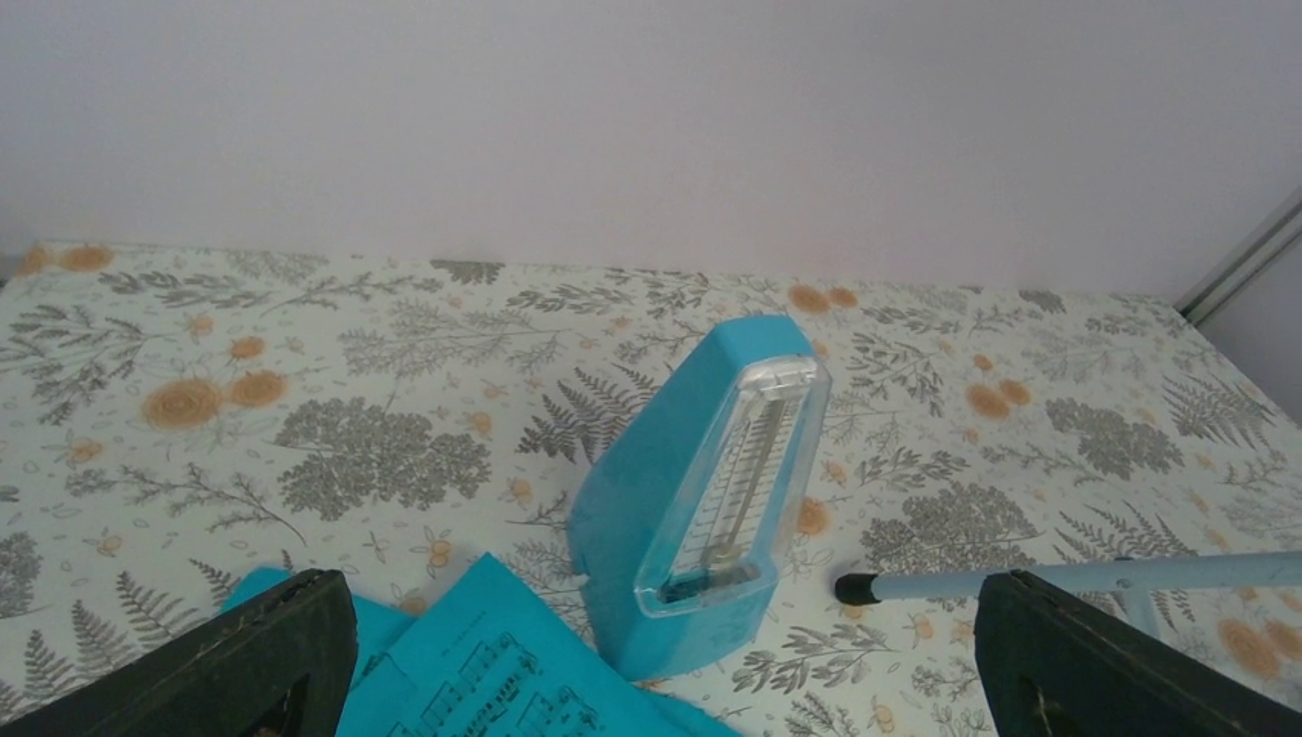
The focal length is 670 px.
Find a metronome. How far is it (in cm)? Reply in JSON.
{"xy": [680, 528], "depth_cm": 29.8}
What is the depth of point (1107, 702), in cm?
6.7
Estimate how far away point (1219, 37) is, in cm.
54.2
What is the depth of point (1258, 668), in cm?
45.0
